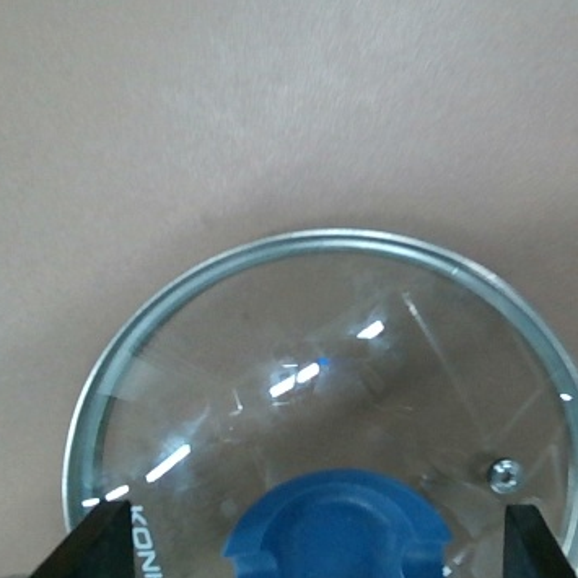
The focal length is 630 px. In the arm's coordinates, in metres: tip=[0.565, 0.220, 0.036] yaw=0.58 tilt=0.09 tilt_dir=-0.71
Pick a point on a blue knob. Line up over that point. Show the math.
Blue knob: pixel (332, 572)
Spot straight below the gripper: (322, 515)
Offset right in the image: about 0.003 m
Offset up in the image: about -0.010 m
Image right, in the arm's axes = (cos(yaw), sin(yaw)) = (cos(0.58), sin(0.58)) = (0.836, 0.548)
Image up, in the arm's axes = (-sin(yaw), cos(yaw)) = (-0.548, 0.836)
Move = offset right * image right + offset up * image up = 0.003 * (0.836, 0.548) + (-0.010) * (-0.548, 0.836) = (0.008, -0.007) m
New position = tip + move = (0.565, 0.220) + (0.008, -0.007) = (0.573, 0.213) m
Distance to move = sqrt(0.008^2 + (-0.007)^2) = 0.011 m
Already lined up (within 0.02 m)? 0.011 < 0.02, so yes
